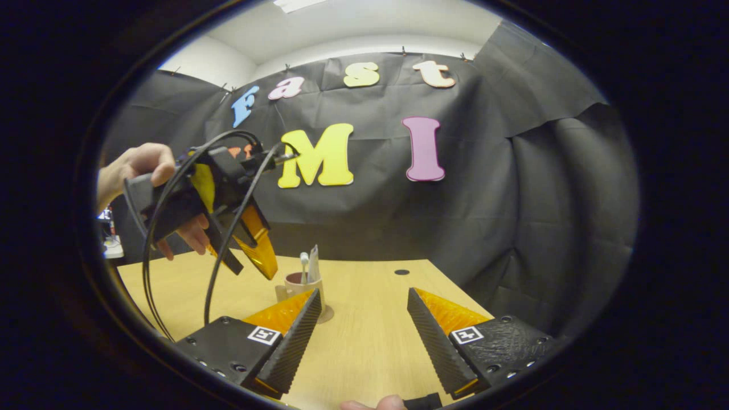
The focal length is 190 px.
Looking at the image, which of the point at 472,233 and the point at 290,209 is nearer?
the point at 472,233

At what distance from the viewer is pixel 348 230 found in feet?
2.409

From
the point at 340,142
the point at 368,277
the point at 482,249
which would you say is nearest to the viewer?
the point at 368,277

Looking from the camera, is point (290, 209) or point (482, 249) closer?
point (482, 249)

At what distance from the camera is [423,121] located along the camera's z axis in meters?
0.661

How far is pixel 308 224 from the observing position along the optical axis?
2.454 feet

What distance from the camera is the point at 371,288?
475 mm

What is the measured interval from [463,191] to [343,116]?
0.658 m

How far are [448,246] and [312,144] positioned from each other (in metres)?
0.781

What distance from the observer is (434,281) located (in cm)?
49.0

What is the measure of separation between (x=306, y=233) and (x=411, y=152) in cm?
57.8

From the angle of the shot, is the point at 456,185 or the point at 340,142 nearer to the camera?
the point at 456,185

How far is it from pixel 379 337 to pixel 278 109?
1.228 m

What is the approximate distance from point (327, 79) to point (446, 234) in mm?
1129

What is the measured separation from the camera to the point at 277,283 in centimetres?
47.6

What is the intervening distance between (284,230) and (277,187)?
235 mm

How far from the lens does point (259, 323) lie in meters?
0.076

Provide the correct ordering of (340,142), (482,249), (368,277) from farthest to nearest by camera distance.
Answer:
(340,142) > (482,249) > (368,277)

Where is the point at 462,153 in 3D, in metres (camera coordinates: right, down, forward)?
(0.393, -0.265, 0.646)

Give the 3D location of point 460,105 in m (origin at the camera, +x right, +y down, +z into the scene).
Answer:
(0.439, -0.556, 0.635)

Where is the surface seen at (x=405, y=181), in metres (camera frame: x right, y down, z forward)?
(0.150, -0.125, 0.684)

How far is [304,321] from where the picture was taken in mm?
96

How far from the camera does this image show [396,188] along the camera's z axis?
0.693 m
